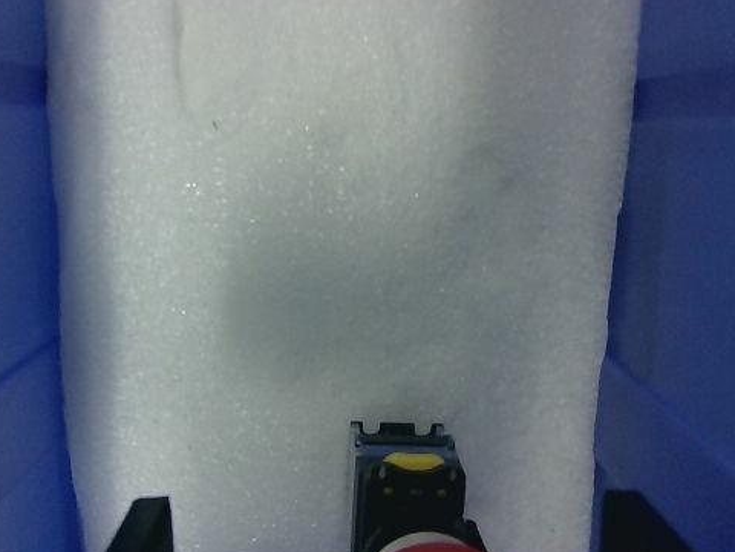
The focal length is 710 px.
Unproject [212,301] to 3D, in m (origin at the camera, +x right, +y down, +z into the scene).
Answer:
(-0.047, 0.008, 0.211)

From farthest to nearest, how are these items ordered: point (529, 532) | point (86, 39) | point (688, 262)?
point (529, 532), point (86, 39), point (688, 262)

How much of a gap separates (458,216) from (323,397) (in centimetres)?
6.8

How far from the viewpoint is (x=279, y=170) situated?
205mm

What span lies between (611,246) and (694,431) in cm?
6.1

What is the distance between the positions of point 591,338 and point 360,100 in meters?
0.098

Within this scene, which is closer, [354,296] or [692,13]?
[692,13]

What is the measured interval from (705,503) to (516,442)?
0.213ft

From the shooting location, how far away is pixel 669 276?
0.184 m

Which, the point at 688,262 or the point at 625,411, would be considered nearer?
the point at 688,262

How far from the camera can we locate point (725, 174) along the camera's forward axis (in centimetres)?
16.3

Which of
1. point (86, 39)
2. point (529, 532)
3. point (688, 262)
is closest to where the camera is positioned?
point (688, 262)

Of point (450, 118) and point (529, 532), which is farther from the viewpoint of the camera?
point (529, 532)

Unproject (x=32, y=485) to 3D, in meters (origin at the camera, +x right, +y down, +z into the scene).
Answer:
(-0.098, 0.061, 0.203)

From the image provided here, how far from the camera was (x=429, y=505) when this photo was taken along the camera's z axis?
0.186 meters

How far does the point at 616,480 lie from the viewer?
210mm

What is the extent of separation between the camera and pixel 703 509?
165mm

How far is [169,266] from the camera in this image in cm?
20.8

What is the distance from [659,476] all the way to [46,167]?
7.43 inches

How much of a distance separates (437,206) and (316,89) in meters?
0.049

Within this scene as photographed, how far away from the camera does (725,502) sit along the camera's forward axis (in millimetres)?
158

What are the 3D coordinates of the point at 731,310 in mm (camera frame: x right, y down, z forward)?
(79, 7, 160)

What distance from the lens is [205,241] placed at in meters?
0.208
